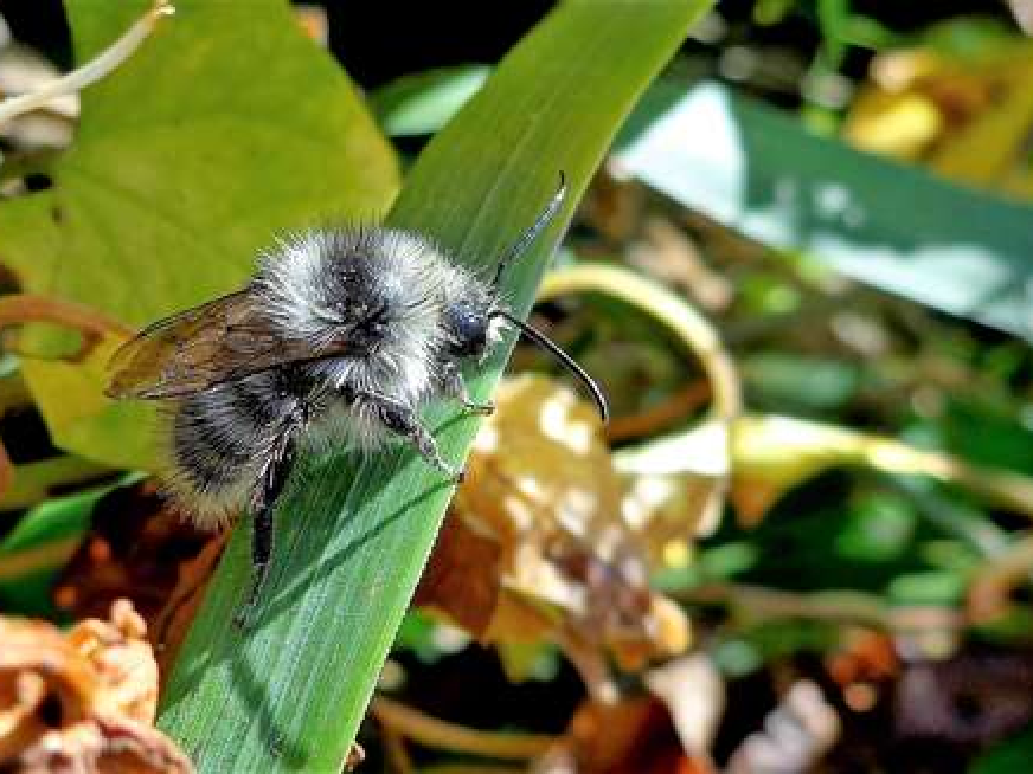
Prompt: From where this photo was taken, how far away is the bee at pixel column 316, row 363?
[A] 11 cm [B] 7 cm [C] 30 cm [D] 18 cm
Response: [A]

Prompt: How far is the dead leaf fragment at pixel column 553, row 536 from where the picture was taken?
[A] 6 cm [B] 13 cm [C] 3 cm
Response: [B]

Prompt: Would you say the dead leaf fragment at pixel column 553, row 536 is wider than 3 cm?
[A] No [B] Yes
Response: [A]

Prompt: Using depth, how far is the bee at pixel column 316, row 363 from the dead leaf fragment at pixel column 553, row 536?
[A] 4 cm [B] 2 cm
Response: [B]

